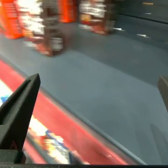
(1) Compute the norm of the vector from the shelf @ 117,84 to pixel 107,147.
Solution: Around 11.9 centimeters, point to point.
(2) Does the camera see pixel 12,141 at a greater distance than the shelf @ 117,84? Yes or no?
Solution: No
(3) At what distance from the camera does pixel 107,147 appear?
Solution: Maybe 19.2 centimeters.
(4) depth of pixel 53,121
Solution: Estimated at 26.5 centimeters.
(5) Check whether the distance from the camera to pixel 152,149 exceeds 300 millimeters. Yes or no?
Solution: No
